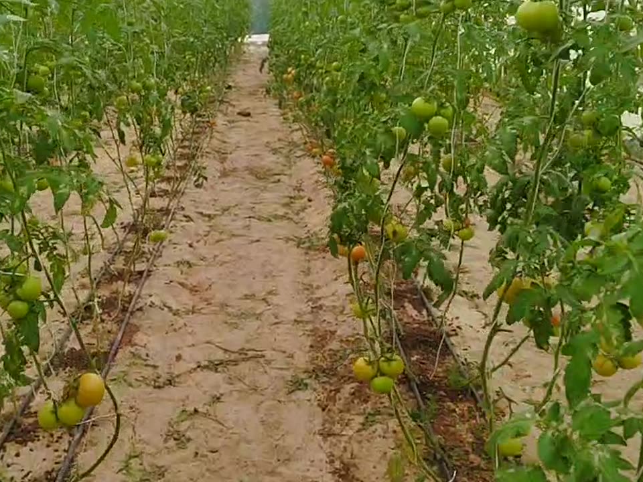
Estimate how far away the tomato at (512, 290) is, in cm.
246.9
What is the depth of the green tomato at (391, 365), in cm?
299.8
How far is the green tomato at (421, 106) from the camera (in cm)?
258.8
